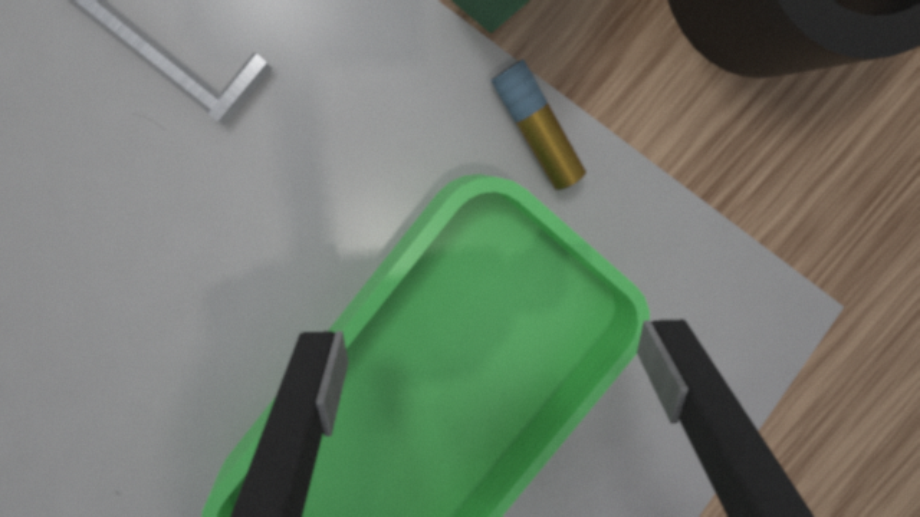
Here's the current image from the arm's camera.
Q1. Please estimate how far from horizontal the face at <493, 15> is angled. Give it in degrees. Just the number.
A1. 90

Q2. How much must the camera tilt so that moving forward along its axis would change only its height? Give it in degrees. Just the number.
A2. 17

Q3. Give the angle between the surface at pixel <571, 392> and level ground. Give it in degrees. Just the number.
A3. 90

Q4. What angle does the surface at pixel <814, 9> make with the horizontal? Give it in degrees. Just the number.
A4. 0

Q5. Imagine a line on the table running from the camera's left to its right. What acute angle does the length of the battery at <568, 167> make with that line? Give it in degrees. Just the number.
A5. 56

